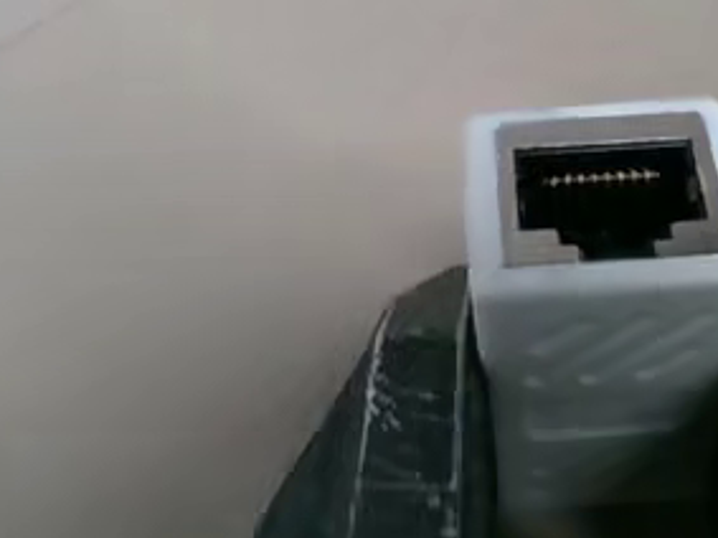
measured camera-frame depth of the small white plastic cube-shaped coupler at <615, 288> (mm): 67
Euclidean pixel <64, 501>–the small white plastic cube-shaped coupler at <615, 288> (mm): 57
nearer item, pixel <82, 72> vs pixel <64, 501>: pixel <64, 501>
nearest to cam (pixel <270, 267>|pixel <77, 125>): pixel <270, 267>
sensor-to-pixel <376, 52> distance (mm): 132
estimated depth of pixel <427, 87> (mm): 127
